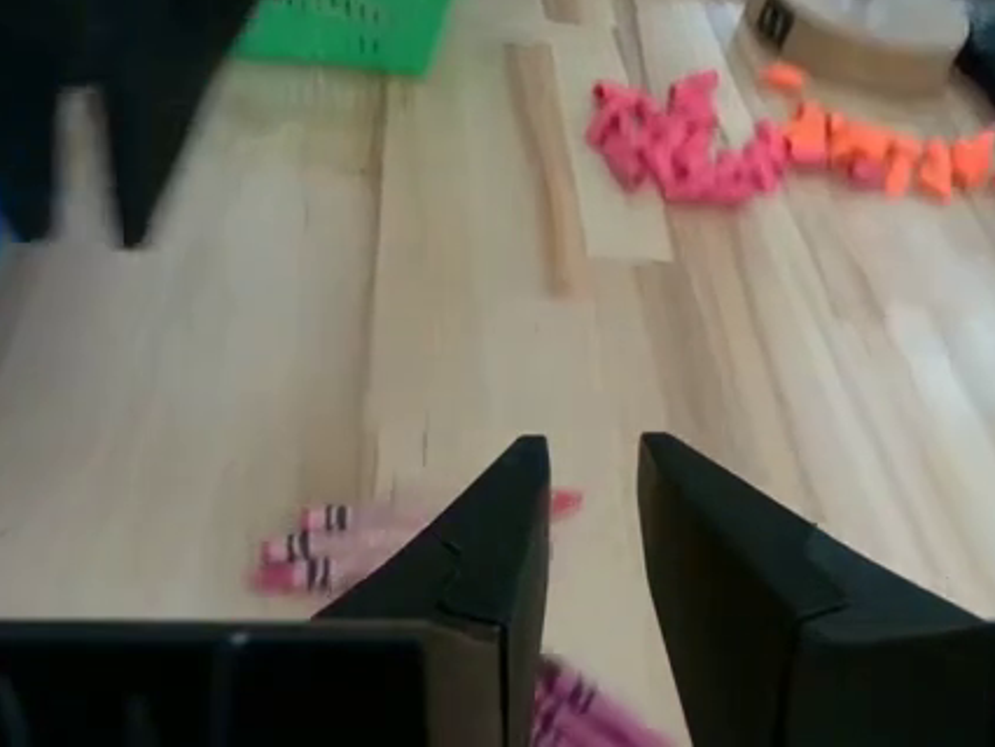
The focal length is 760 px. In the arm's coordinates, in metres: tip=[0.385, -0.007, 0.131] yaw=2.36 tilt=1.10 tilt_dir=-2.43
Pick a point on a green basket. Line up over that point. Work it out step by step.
Green basket: at (360, 10)
Going straight down, the gripper lands at: (486, 729)
Gap right in the image ~ -0.084 m
Gap up in the image ~ 0.310 m
Image right, in the arm's axes = (cos(yaw), sin(yaw)) = (cos(2.36), sin(2.36)) = (-0.710, 0.704)
Image up, in the arm's axes = (-sin(yaw), cos(yaw)) = (-0.704, -0.710)
Move = gap right * image right + gap up * image up = -0.084 * (-0.710, 0.704) + 0.310 * (-0.704, -0.710) = (-0.159, -0.279) m
New position = tip + move = (0.385, -0.007) + (-0.159, -0.279) = (0.226, -0.286) m
Length of the move = sqrt((-0.159)**2 + (-0.279)**2) = 0.321 m
Lined up before the move (within 0.02 m)? 0.321 >= 0.02, so no
